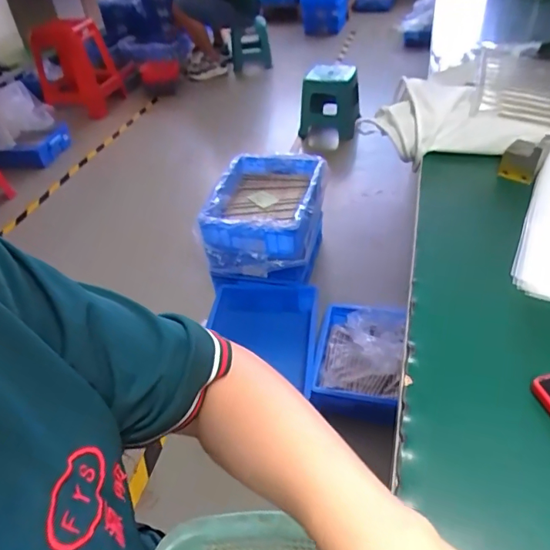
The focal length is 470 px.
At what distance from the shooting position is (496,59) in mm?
703

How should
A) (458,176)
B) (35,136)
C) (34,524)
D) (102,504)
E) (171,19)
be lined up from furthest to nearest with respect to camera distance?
(171,19) > (35,136) > (458,176) > (102,504) > (34,524)

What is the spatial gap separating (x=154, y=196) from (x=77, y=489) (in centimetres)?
205.1

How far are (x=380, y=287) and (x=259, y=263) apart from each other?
0.588m

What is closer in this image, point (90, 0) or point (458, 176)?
point (458, 176)

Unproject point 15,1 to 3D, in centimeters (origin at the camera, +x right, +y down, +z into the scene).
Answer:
(-122.3, -128.4, 220.1)

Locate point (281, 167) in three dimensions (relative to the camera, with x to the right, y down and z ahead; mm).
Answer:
(20, -326, 1422)

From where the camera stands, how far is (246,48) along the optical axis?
2156mm

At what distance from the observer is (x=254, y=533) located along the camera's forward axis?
38.2 centimetres

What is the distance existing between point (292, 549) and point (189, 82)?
2.226 m

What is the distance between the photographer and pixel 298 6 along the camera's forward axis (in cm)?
221.0

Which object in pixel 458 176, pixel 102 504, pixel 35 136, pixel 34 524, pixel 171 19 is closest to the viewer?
pixel 34 524

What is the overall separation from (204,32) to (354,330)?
5.311 ft

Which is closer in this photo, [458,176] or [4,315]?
[4,315]

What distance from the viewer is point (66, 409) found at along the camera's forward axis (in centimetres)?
22.9

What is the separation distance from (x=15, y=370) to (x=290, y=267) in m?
1.075

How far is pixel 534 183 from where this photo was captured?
0.571 meters

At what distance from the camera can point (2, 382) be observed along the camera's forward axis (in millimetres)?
207

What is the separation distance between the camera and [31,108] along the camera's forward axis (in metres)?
1.798

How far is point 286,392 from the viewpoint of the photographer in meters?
0.318

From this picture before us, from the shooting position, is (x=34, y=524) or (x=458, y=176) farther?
(x=458, y=176)

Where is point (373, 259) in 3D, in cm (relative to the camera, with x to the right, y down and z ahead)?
(35.7, -5.7, 170.3)

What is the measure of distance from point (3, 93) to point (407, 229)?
1.613 metres
